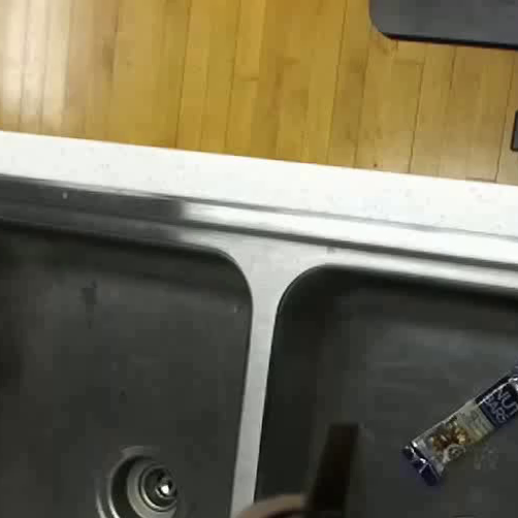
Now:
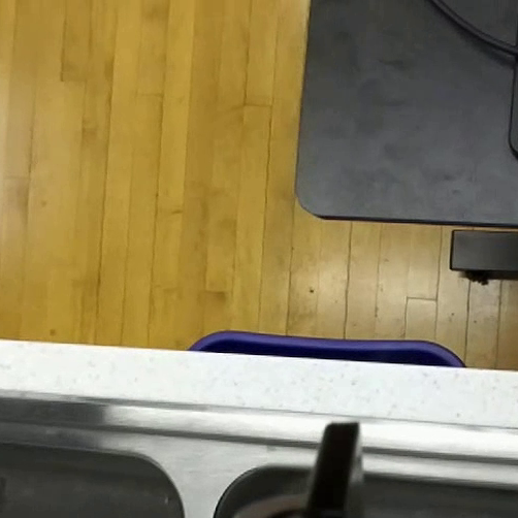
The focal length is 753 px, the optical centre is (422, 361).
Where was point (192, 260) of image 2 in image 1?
[264, 128]
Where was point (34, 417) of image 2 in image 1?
[128, 211]
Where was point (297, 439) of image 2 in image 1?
[354, 241]
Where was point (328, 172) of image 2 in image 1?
out of view
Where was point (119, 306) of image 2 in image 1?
hidden
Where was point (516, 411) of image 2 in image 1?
out of view
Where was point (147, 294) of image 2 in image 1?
hidden
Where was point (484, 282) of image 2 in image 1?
out of view
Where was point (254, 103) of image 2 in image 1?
out of view
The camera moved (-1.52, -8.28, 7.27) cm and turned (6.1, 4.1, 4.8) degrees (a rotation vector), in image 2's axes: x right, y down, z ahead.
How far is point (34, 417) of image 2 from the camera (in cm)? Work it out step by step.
Match in image 1: (128, 211)
Lens distortion: small
With the camera's turn undone = (128, 211) rotated by (-6.1, -4.1, -4.8) degrees = (60, 317)
Disparity in y = 317 - 417 = -100 px
Pixels from centre = 317 - 361 = -44 px
Depth = (focal length * move down - pixels from centre * move ahead) / disparity = (753 * (-8.28) - (-44) * 7.27) / (-100) = (-6234.84 - (-319.88)) / (-100) = -5914.96 / (-100) = 59.1 cm
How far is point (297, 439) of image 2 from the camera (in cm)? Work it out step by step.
Match in image 1: (354, 241)
Lens distortion: small
With the camera's turn undone = (354, 241) rotated by (-6.1, -4.1, -4.8) degrees = (294, 330)
Disparity in y = 330 - 439 = -109 px
Pixels from centre = 330 - 361 = -31 px
Depth = (focal length * move down - pixels from centre * move ahead) / disparity = (753 * (-8.28) - (-31) * 7.27) / (-109) = (-6234.84 - (-225.37)) / (-109) = -6009.47 / (-109) = 55.1 cm
